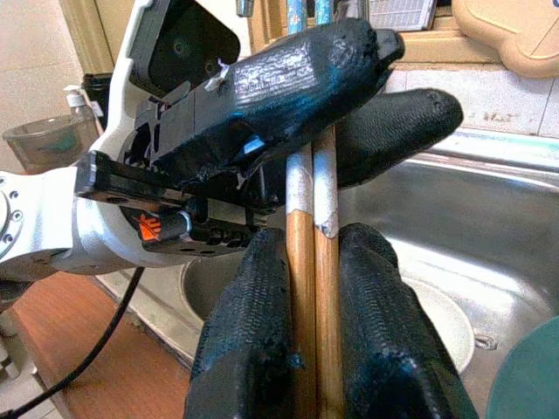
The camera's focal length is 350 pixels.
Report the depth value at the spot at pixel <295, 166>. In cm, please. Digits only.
9.1

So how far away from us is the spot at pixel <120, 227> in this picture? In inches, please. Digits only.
5.4

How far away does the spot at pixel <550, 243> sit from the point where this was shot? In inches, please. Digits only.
15.3

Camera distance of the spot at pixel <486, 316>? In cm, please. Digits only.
42.0

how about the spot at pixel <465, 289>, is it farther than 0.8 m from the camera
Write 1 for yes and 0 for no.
0

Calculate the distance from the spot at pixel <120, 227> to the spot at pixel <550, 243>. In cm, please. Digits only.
44.6

